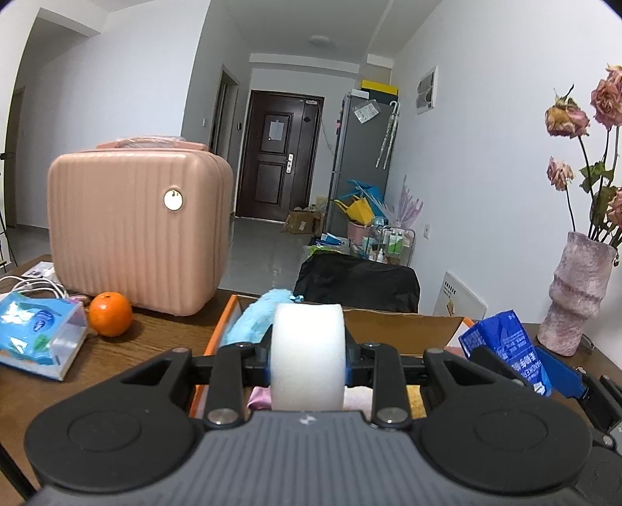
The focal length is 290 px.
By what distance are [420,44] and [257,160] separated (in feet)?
10.200

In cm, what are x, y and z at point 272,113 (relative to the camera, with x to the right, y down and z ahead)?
(-57.6, -234.3, 420.8)

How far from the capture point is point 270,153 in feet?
14.473

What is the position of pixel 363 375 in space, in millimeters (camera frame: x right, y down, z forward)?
(20, 43, 101)

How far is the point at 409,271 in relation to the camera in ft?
3.679

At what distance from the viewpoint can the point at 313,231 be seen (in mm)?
4203

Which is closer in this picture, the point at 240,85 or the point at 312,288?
the point at 312,288

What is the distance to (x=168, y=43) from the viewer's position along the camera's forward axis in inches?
76.14

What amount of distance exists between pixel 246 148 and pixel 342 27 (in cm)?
248.7

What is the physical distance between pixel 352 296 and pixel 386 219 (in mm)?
1235

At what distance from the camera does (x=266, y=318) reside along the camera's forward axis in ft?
0.836

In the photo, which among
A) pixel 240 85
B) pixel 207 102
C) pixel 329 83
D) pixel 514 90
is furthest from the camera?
pixel 329 83

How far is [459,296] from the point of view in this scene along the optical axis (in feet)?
4.054

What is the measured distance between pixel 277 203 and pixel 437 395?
473.6 cm

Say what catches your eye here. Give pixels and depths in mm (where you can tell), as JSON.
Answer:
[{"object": "orange-rimmed cardboard box", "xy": [405, 330], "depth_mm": 377}, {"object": "light blue plush", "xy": [252, 318], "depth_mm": 257}, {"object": "pink suitcase", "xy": [136, 229], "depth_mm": 340}, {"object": "blue tissue pack", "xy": [37, 338]}, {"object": "white sponge roll", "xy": [308, 356], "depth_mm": 104}]

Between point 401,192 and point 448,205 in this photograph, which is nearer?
point 448,205

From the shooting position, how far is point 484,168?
113.5 centimetres

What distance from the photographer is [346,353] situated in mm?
109
